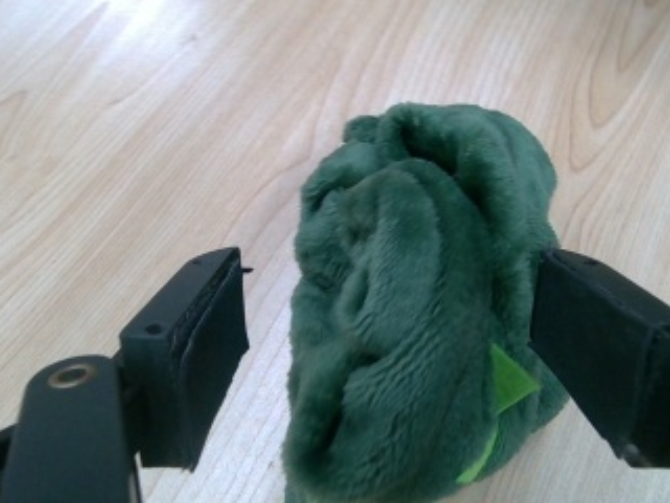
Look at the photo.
Query: Let me know the depth of point (193, 181).
[a] 22.1 cm
[b] 12.0 cm
Result: [a] 22.1 cm
Query: Which one is more distant from the lens: point (629, 315) or point (76, 248)?
[a] point (629, 315)
[b] point (76, 248)
Result: [b] point (76, 248)
Query: Is point (86, 294) more in the foreground than point (32, 403)?
[a] Yes
[b] No
Result: [b] No
Query: How far is point (193, 181) from point (32, 403)?
[a] 17.2 cm
[b] 37.7 cm
Result: [a] 17.2 cm
Query: From this vantage point, how far off is point (208, 248)?
[a] 20.9 cm
[b] 40.6 cm
Result: [a] 20.9 cm
Query: Depth reading at point (331, 457)?
[a] 15.5 cm
[b] 10.6 cm
Result: [b] 10.6 cm
Query: How far off is point (331, 457) from point (629, 315)?
[a] 0.8 cm
[b] 1.6 cm
[c] 3.3 cm
[d] 7.0 cm
Result: [d] 7.0 cm
Query: Distance, point (76, 248) to point (208, 248)?
[a] 10.2 cm
[b] 6.3 cm
Result: [b] 6.3 cm
